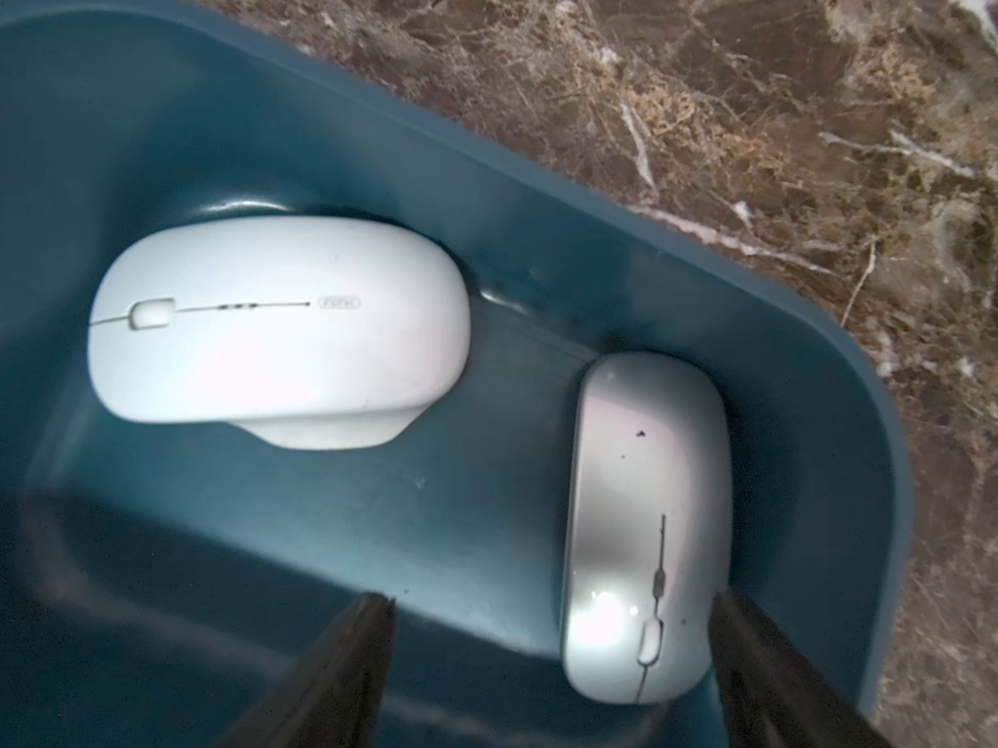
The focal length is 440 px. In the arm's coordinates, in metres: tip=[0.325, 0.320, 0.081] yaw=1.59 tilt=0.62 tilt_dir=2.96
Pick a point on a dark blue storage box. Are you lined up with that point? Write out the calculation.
Dark blue storage box: at (137, 561)
Going straight down, the gripper lands at: (521, 544)
Error right in the image ~ -0.123 m
Error up in the image ~ -0.002 m
Image right, in the arm's axes = (cos(yaw), sin(yaw)) = (cos(1.59), sin(1.59)) = (-0.019, 1.000)
Image up, in the arm's axes = (-sin(yaw), cos(yaw)) = (-1.000, -0.019)
Move = error right * image right + error up * image up = -0.123 * (-0.019, 1.000) + (-0.002) * (-1.000, -0.019) = (0.004, -0.123) m
New position = tip + move = (0.325, 0.320) + (0.004, -0.123) = (0.329, 0.197) m
Length of the move = sqrt(0.004**2 + (-0.123)**2) = 0.123 m
Lined up (within 0.02 m)? 0.123 >= 0.02, so no
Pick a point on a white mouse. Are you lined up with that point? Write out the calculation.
White mouse: at (286, 326)
Going straight down, the gripper lands at: (521, 544)
Error right in the image ~ -0.071 m
Error up in the image ~ 0.063 m
Image right, in the arm's axes = (cos(yaw), sin(yaw)) = (cos(1.59), sin(1.59)) = (-0.019, 1.000)
Image up, in the arm's axes = (-sin(yaw), cos(yaw)) = (-1.000, -0.019)
Move = error right * image right + error up * image up = -0.071 * (-0.019, 1.000) + 0.063 * (-1.000, -0.019) = (-0.062, -0.072) m
New position = tip + move = (0.325, 0.320) + (-0.062, -0.072) = (0.263, 0.248) m
Length of the move = sqrt((-0.062)**2 + (-0.072)**2) = 0.095 m
Lined up (within 0.02 m)? 0.095 >= 0.02, so no
